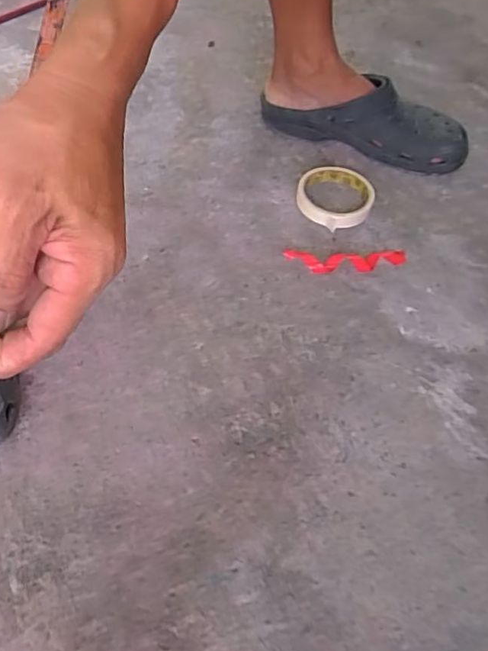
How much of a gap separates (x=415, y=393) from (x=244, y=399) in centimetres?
15.9

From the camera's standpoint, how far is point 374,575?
19.14 inches

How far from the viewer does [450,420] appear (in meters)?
0.57

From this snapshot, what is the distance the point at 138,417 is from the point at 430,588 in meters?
0.25

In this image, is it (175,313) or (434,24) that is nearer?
(175,313)

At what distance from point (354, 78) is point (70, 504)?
593 millimetres

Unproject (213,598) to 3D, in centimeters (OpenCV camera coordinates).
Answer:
(-2.8, 19.2, 46.0)

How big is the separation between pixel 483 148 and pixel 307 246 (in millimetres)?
322

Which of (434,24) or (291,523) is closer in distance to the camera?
(291,523)

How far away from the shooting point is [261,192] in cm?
72.1

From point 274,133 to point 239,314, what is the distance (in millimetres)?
331

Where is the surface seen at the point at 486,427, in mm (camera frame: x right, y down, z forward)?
(208, 81, 571)

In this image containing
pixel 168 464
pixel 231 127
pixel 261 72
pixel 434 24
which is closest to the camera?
pixel 168 464

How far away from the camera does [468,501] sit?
0.53 meters

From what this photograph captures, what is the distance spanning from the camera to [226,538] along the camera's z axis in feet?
1.59

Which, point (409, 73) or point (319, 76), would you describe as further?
point (409, 73)

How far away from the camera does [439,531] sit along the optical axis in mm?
512

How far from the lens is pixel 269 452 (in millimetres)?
528

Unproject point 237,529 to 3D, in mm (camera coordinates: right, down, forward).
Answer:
(-10, 153, 489)

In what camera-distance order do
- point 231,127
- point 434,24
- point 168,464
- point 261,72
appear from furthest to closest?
point 434,24, point 261,72, point 231,127, point 168,464

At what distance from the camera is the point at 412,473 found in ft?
1.75

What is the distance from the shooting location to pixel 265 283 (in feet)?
2.08

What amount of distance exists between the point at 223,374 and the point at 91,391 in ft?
0.41
